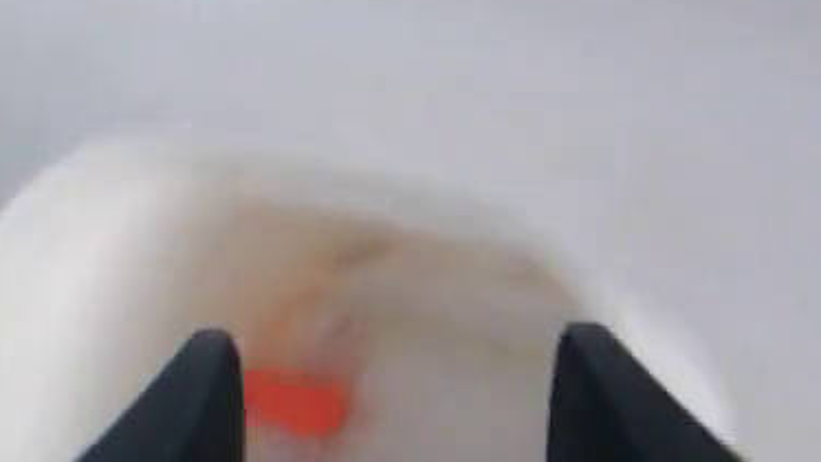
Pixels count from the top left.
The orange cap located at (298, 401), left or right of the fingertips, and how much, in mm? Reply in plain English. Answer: The left/right gap between the gripper fingers and the orange cap located at (298, 401) measures 32 mm left.
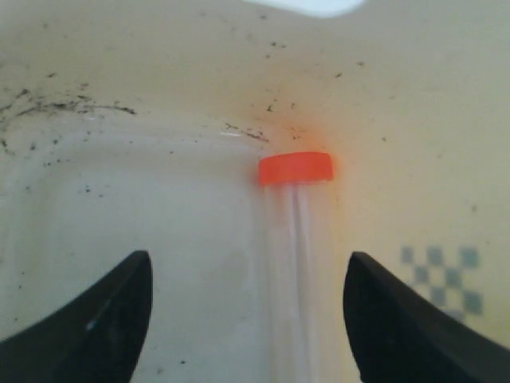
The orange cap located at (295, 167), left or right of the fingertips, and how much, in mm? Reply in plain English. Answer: The left/right gap between the gripper fingers and the orange cap located at (295, 167) measures 19 mm right.
